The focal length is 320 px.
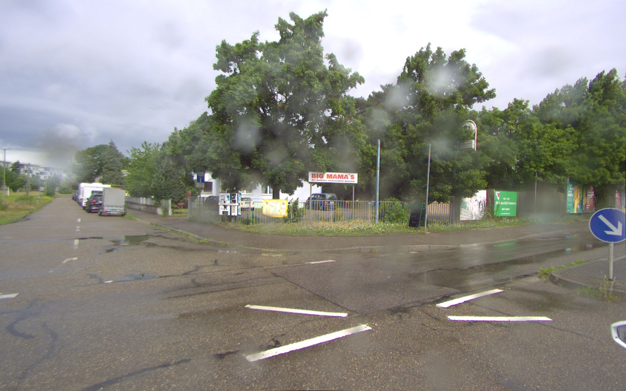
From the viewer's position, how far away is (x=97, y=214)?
23.7 m

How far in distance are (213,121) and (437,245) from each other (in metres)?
11.3

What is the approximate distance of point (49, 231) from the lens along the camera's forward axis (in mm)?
13237

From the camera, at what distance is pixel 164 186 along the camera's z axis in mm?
24429

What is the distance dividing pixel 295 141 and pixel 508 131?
14868mm

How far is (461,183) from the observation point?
15.8m

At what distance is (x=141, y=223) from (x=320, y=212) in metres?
10.2

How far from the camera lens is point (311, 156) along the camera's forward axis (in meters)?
15.3

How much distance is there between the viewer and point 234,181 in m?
16.2

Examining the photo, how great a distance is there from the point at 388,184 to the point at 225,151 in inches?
387

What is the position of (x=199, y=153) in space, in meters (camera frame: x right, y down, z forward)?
(-5.21, -1.91, 14.44)

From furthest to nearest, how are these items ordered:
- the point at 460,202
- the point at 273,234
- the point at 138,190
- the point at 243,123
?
the point at 138,190 > the point at 460,202 > the point at 243,123 > the point at 273,234

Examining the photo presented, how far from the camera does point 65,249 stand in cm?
911

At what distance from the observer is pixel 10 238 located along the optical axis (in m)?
11.0

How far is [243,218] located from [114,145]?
196 feet

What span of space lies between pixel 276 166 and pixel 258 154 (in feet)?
9.27

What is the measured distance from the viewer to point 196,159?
48.2ft

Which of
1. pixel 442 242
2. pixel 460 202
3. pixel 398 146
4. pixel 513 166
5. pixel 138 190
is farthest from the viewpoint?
pixel 138 190

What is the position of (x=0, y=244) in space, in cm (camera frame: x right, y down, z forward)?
(-952, 135, 970)

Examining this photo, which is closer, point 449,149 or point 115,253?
point 115,253

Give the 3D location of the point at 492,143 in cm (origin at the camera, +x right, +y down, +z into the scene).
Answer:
(913, -270, 1658)

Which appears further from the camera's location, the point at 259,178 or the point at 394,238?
the point at 259,178

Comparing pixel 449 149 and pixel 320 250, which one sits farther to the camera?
pixel 449 149
